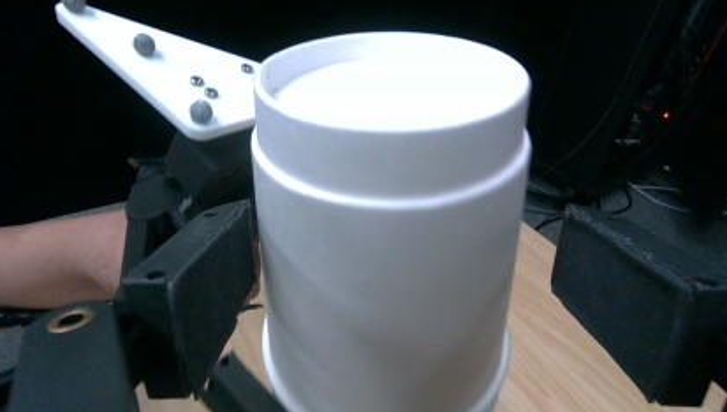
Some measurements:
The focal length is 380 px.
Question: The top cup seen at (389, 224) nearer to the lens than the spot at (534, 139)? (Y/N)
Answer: Y.

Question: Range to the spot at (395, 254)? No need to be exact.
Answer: 8 centimeters.

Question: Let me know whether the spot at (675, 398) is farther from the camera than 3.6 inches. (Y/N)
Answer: N.

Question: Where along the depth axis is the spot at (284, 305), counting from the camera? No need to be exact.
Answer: 9 centimeters.

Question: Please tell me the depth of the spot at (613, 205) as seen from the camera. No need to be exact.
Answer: 166 centimeters.

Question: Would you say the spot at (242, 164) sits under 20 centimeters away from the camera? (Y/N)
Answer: Y.

